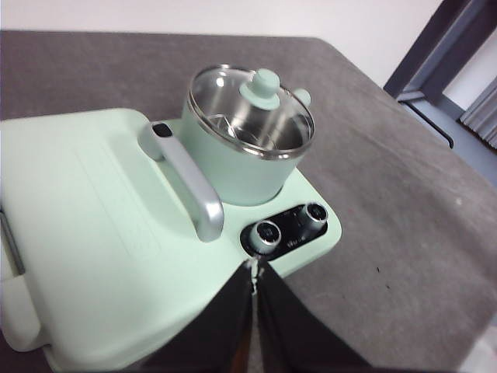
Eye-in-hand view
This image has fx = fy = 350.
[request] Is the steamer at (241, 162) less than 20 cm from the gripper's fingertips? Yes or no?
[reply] no
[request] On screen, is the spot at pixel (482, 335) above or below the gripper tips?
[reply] below
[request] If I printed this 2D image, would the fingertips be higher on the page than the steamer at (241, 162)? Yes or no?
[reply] no
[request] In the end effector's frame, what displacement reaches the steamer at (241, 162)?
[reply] 1.4 cm to the left, then 3.6 cm down, then 25.3 cm forward
